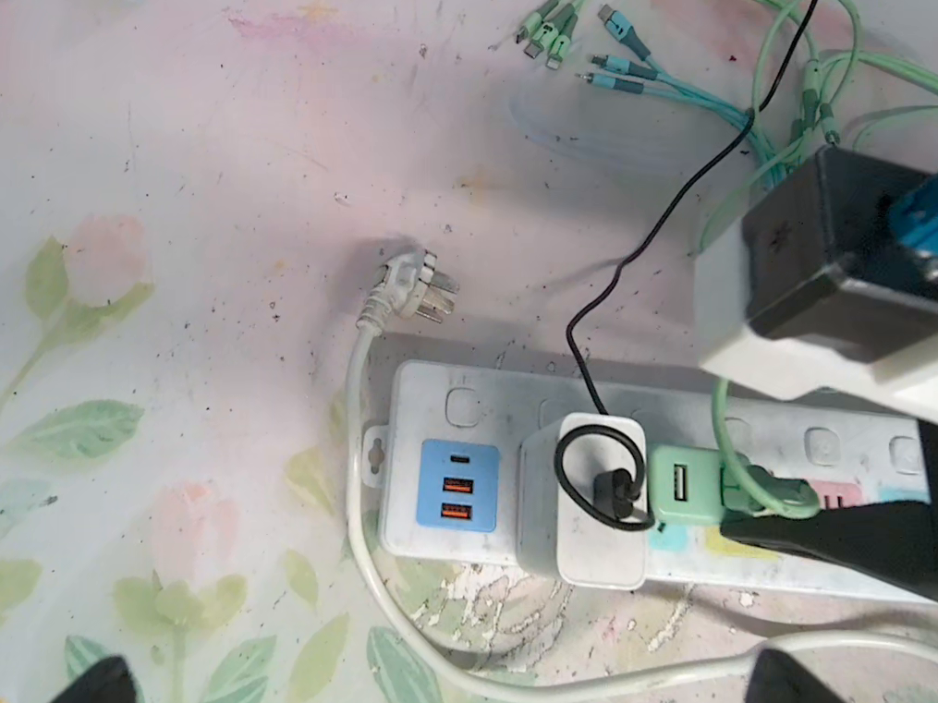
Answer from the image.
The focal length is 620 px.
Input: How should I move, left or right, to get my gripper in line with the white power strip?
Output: I'd say right.
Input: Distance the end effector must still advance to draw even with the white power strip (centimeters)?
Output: Approx. 16.5 centimetres.
